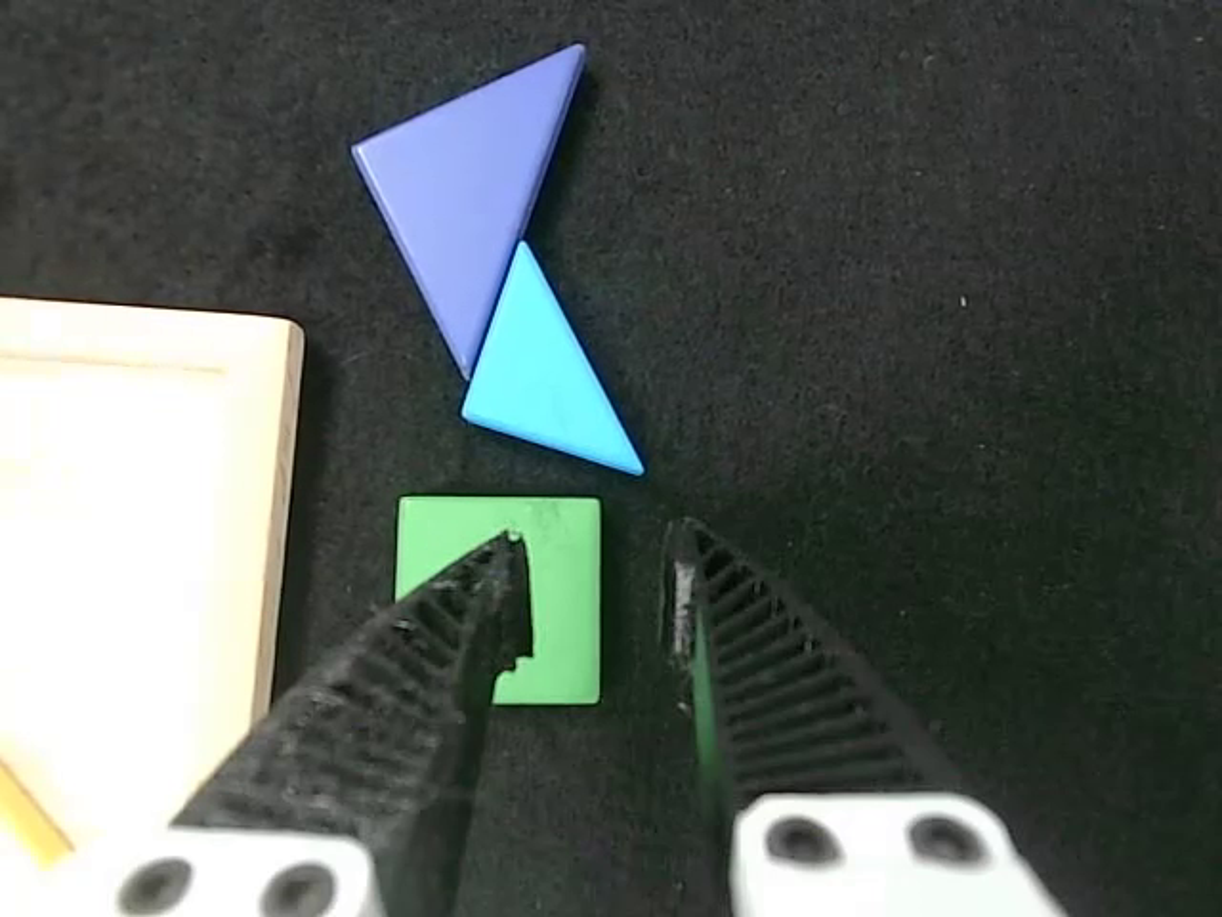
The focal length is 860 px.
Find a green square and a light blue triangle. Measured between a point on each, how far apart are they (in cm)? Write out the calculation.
Green square: at (564, 595), depth ≈ 15.4 cm
Light blue triangle: at (543, 381), depth ≈ 15.9 cm
Difference across the image ≈ 3.9 cm
Depth difference = 15.9 - 15.4 = 0.5 cm
Total distance = √(difference across the image² + depth difference²) = √(3.9² + 0.5²) = 3.9 cm
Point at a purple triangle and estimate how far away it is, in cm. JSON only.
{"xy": [468, 184], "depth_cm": 16.2}
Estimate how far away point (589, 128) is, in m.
0.174
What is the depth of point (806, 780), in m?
0.087
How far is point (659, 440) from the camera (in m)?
0.166
